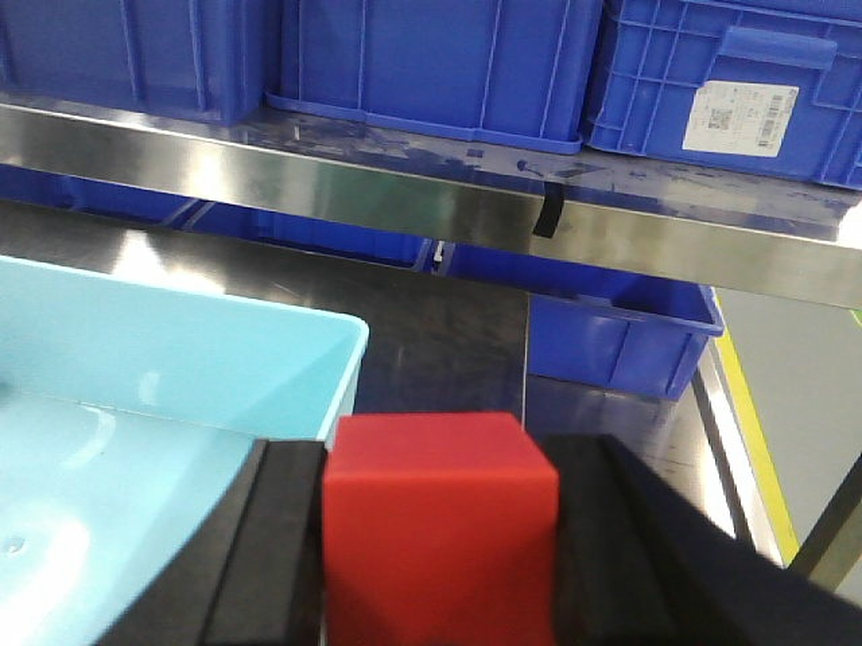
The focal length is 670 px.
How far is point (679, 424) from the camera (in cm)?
115.3
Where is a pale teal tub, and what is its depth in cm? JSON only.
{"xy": [139, 390], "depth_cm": 43.4}
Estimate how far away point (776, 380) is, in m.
1.88
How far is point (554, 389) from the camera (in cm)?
120.1
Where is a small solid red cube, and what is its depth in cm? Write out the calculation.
Pixel: (441, 501)
Endpoints: (323, 529), (554, 529)
Apparent size = 554 − 323 = 231 px
Actual size ≈ 3.2 cm
Depth = focal length × actual size ÷ apparent size = 670 × 3.2 ÷ 231 = 9.3 cm
